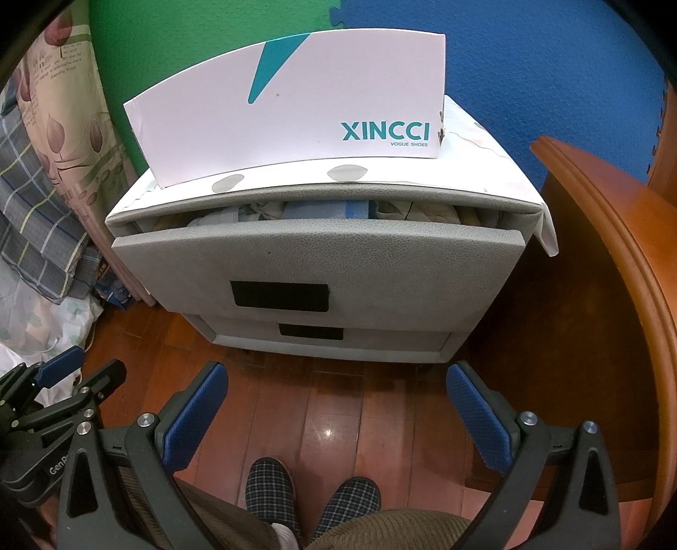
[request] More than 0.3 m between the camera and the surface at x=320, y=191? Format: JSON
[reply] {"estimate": false}
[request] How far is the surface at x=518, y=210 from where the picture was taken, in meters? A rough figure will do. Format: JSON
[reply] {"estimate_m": 0.17}
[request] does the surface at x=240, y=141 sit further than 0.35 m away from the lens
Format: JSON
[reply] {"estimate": false}
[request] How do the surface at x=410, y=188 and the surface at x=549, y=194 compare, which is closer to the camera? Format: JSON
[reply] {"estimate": "surface at x=410, y=188"}
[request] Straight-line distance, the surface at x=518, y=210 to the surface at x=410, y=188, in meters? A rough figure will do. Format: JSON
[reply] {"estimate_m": 0.10}
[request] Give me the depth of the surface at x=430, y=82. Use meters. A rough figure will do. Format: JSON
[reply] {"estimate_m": 0.14}
